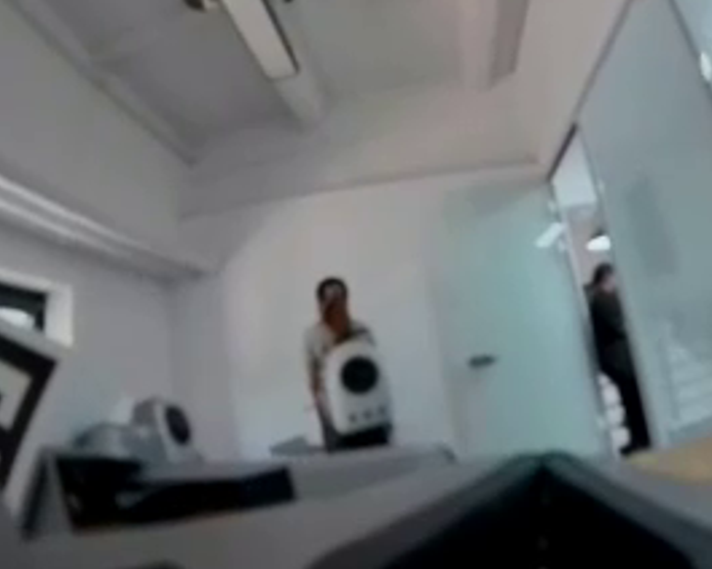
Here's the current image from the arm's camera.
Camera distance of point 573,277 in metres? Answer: 2.62 m
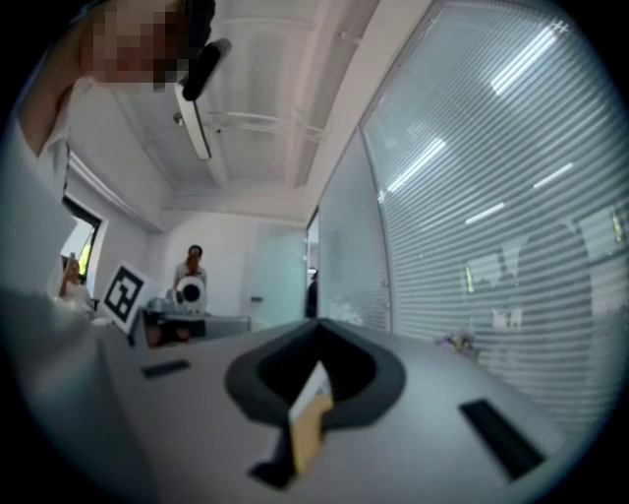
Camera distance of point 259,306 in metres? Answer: 2.18 m
